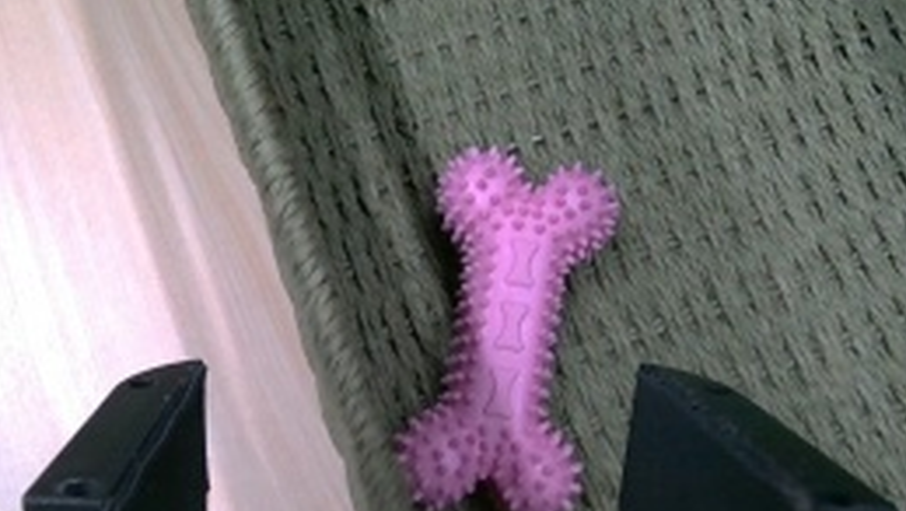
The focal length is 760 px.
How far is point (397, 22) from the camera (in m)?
0.282
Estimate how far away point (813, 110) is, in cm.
27.2
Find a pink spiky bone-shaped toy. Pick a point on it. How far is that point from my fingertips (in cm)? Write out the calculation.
Where the fingertips would meet: pixel (401, 401), depth ≈ 11.2 cm
Pink spiky bone-shaped toy: pixel (526, 229), depth ≈ 23.8 cm
Forward = object depth - fingertip depth = 23.8 - 11.2 = 12.6 cm
Right of the fingertips ≈ 4.9 cm
Down from the fingertips ≈ -4.6 cm
Distance = sqrt(forward^2 + right^2 + down^2) = sqrt(12.6^2 + 4.9^2 + (-4.6)^2) = 14.3 cm
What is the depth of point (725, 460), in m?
0.079
